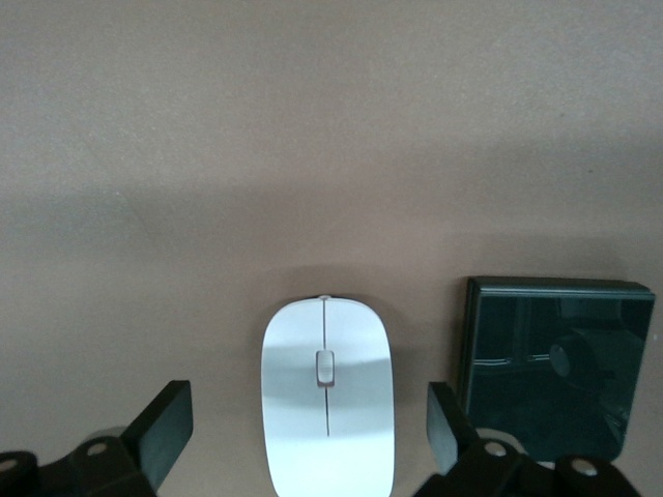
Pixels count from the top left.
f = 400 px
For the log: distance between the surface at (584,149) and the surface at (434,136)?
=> About 6 cm.
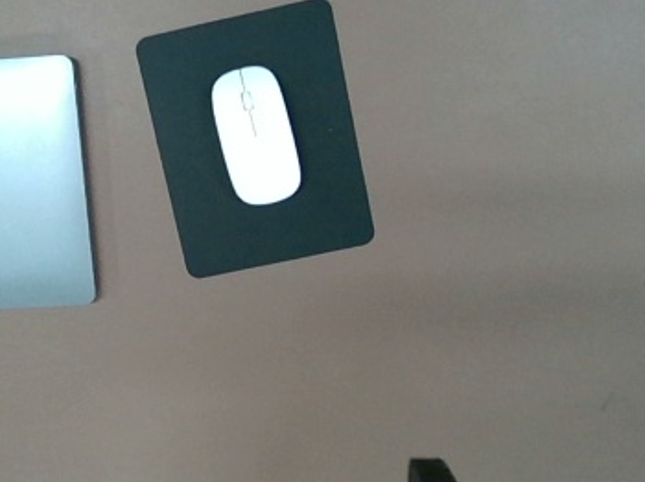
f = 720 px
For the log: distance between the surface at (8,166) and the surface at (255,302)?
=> About 24 cm.
